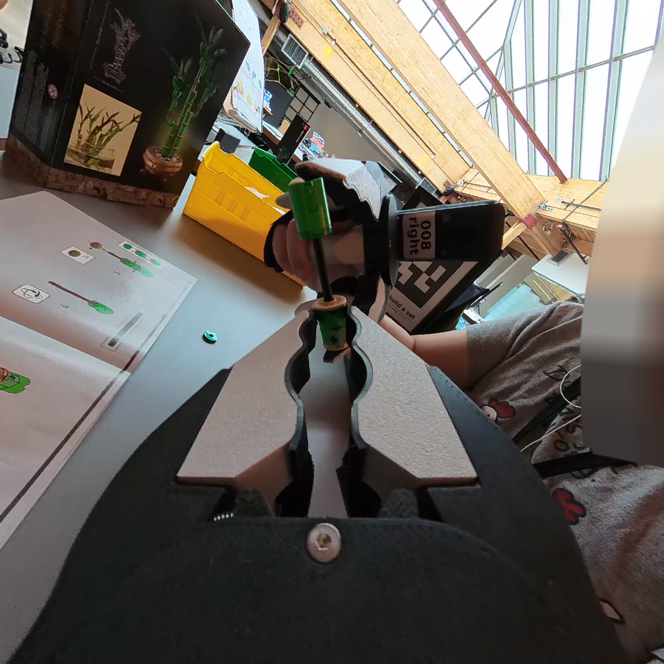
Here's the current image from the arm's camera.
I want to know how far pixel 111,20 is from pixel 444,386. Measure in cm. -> 43.6 centimetres
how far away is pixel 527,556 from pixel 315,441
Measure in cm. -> 29.2 centimetres
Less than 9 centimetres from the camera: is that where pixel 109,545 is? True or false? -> true
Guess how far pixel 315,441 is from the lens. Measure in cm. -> 32.5 centimetres
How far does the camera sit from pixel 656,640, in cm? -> 21.4 centimetres
